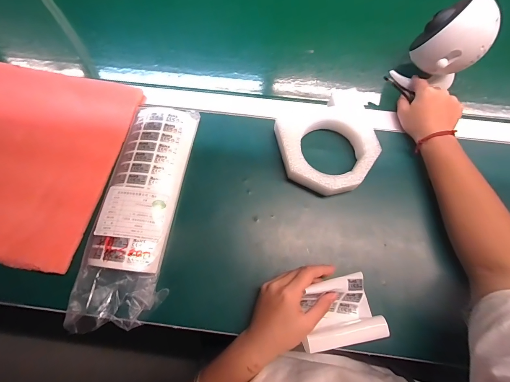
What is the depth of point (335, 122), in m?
0.403
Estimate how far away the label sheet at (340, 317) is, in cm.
34.2
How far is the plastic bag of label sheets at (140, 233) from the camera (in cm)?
40.0
